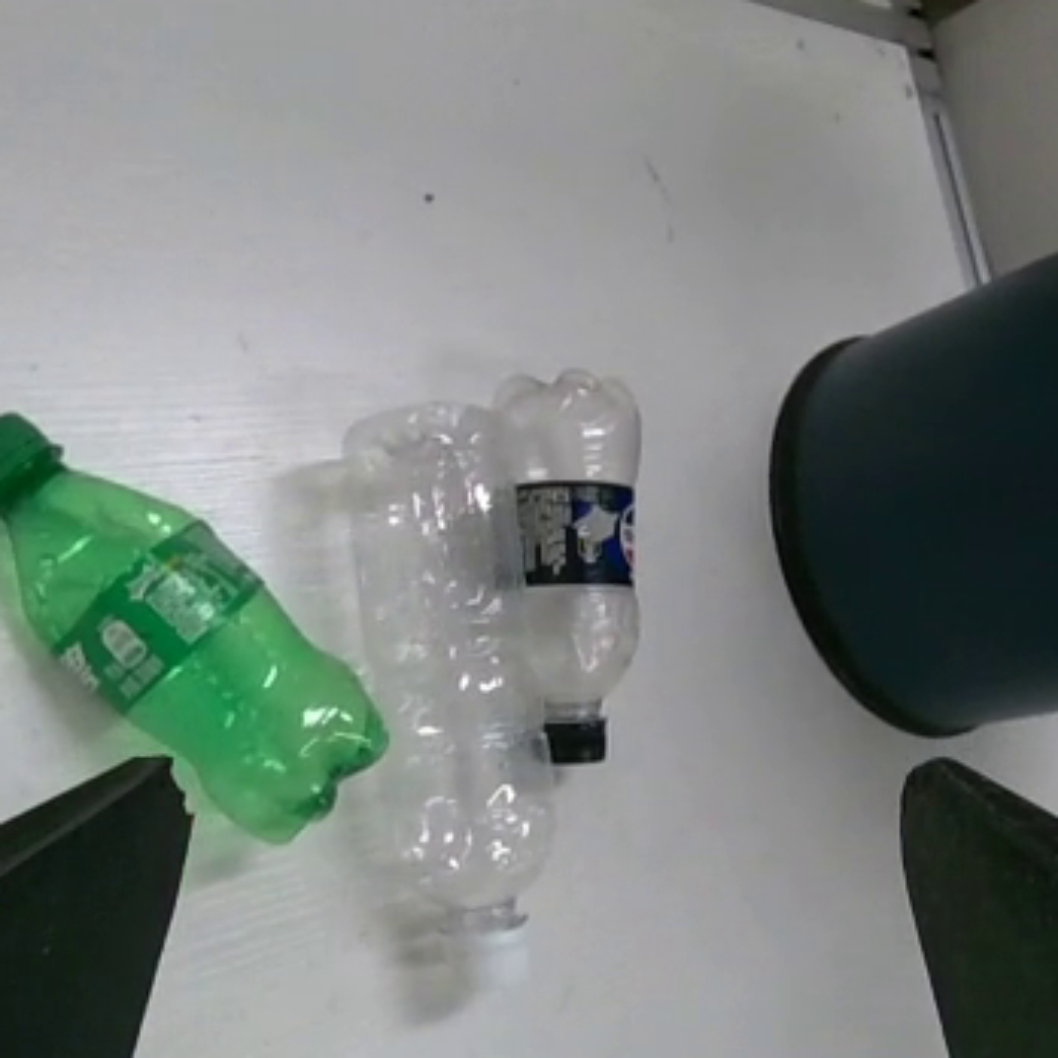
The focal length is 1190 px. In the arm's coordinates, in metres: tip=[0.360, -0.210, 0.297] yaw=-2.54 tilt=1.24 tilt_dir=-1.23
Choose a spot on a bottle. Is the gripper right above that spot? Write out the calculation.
Bottle: pixel (135, 591)
Where the gripper would land: (21, 898)
Gap right in the image ≈ 0.010 m
Gap up in the image ≈ 0.088 m
Image right, in the arm's axes = (cos(yaw), sin(yaw)) = (cos(-2.54), sin(-2.54)) = (-0.824, -0.566)
Image up, in the arm's axes = (-sin(yaw), cos(yaw)) = (0.566, -0.824)
Move = gap right × image right + gap up × image up = 0.010 × (-0.824, -0.566) + 0.088 × (0.566, -0.824) = (0.042, -0.078) m
New position = tip + move = (0.360, -0.210) + (0.042, -0.078) = (0.402, -0.288) m
Length of the move = √(0.042² + (-0.078)²) = 0.089 m
Lined up (within 0.02 m)? 0.089 ≥ 0.02, so no
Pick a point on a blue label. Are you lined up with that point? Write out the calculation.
Blue label: pixel (582, 527)
Where the gripper would land: (21, 898)
Gap right in the image ≈ 0.175 m
Gap up in the image ≈ 0.144 m
Image right, in the arm's axes = (cos(yaw), sin(yaw)) = (cos(-2.54), sin(-2.54)) = (-0.824, -0.566)
Image up, in the arm's axes = (-sin(yaw), cos(yaw)) = (0.566, -0.824)
Move = gap right × image right + gap up × image up = 0.175 × (-0.824, -0.566) + 0.144 × (0.566, -0.824) = (-0.063, -0.218) m
New position = tip + move = (0.360, -0.210) + (-0.063, -0.218) = (0.297, -0.428) m
Length of the move = √((-0.063)² + (-0.218)²) = 0.227 m
Lined up (within 0.02 m)? 0.227 ≥ 0.02, so no
